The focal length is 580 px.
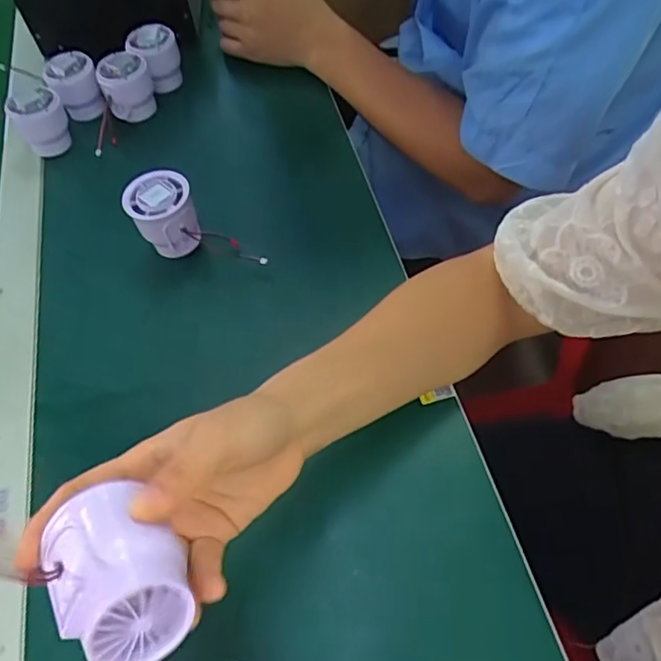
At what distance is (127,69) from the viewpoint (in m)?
0.561

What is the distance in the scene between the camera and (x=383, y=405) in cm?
35.4

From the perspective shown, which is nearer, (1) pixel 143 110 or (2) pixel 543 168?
(2) pixel 543 168

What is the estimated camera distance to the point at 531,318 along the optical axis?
38.8 cm

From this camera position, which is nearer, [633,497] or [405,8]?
[633,497]

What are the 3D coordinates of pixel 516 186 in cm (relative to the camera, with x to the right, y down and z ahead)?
(16.1, -12.4, 49.8)

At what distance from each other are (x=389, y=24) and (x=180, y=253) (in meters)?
0.546

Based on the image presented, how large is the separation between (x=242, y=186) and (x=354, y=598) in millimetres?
459

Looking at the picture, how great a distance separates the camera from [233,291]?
1.669 feet

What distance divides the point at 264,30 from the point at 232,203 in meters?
0.184

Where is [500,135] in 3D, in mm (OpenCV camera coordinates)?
(137, -158, 466)

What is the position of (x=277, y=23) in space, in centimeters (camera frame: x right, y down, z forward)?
(-5.1, -29.8, 56.0)

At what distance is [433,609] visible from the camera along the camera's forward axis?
1.097ft

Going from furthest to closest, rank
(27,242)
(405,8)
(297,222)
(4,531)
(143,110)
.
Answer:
(405,8) → (297,222) → (143,110) → (27,242) → (4,531)

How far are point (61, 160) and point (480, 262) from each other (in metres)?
0.429

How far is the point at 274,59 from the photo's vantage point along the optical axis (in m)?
0.608

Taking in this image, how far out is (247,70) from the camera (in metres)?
0.617

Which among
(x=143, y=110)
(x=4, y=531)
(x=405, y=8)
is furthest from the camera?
(x=405, y=8)

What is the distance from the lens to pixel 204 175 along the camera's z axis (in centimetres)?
65.0

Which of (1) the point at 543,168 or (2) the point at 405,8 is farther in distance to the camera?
(2) the point at 405,8

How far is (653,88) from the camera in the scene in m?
0.498

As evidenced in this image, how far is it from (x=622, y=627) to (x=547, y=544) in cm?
9.2

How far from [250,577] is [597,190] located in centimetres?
29.9
